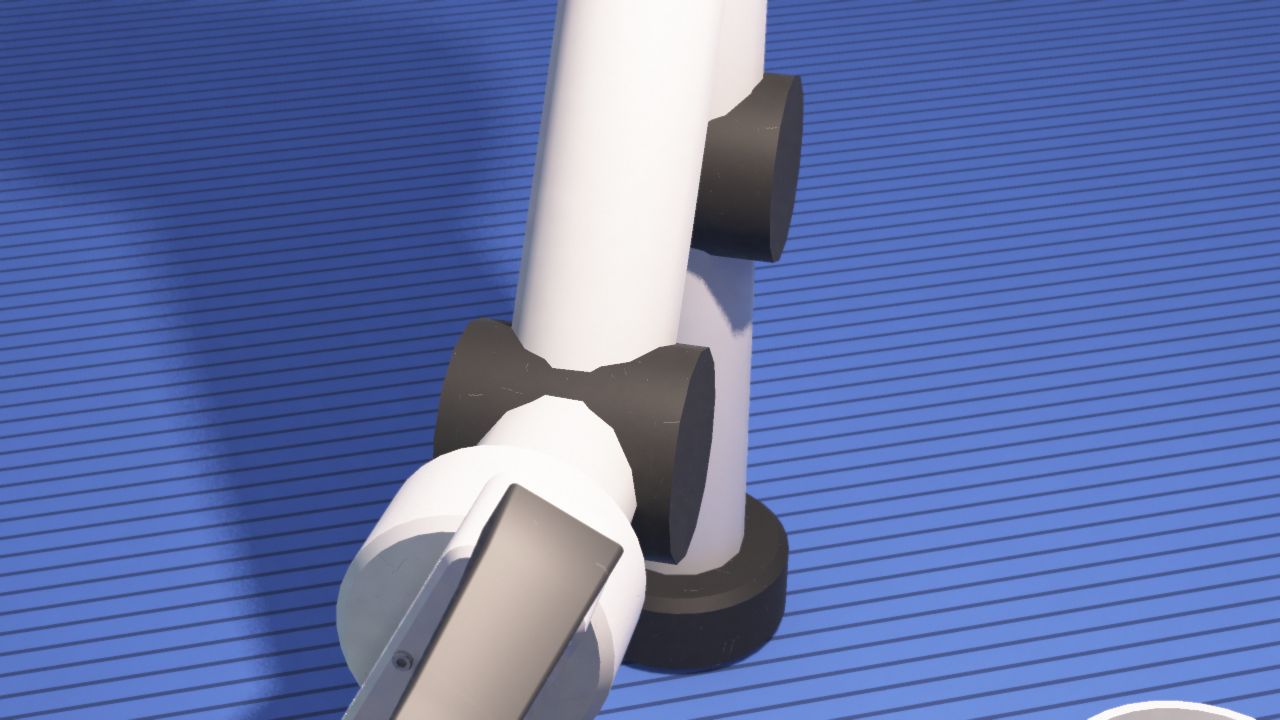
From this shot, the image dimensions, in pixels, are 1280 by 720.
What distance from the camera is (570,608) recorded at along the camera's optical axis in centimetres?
42.4

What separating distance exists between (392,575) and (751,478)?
1.286ft

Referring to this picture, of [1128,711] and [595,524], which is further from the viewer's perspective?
[1128,711]

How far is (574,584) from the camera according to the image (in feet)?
1.41

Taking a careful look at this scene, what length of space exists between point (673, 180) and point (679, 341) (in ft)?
0.43

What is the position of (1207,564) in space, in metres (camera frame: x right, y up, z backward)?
(0.231, -0.083, -0.843)

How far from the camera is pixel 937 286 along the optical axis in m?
1.03

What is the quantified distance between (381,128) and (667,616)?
1.594 ft

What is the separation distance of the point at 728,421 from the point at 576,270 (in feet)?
0.56

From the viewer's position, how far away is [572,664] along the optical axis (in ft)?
1.69

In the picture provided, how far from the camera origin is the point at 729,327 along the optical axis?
28.60 inches

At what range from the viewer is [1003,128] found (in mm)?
1173

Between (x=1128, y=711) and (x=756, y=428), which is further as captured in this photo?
(x=756, y=428)

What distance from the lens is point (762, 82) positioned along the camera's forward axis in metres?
0.69

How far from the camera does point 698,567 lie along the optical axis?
2.558 feet

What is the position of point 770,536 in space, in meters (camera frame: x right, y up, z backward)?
(0.051, -0.068, -0.801)

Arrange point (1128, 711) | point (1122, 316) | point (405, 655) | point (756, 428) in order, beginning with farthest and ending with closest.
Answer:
point (1122, 316), point (756, 428), point (1128, 711), point (405, 655)

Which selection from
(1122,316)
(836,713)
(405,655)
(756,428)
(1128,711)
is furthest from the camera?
(1122,316)

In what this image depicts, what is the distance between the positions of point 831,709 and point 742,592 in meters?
0.05

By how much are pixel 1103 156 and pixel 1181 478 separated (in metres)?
0.30

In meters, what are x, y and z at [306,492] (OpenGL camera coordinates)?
(-0.142, -0.056, -0.881)

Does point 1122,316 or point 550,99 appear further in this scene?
point 1122,316

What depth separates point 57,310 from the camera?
3.293 feet
